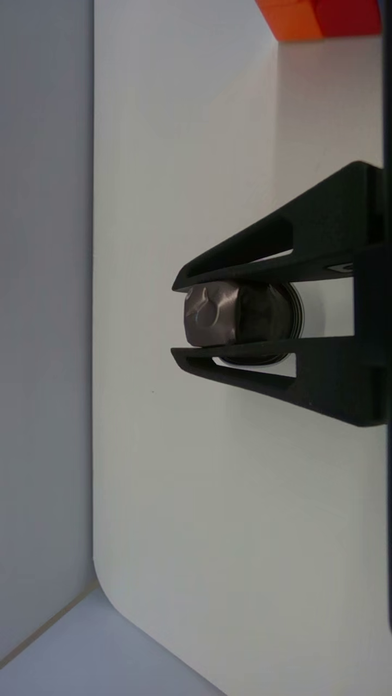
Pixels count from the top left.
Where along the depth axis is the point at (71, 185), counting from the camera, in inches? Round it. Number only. 7
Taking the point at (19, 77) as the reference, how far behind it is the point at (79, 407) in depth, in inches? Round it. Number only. 2
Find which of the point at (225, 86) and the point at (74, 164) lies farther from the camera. point at (74, 164)
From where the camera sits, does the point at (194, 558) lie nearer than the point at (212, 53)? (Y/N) N
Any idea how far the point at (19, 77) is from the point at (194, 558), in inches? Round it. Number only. 10
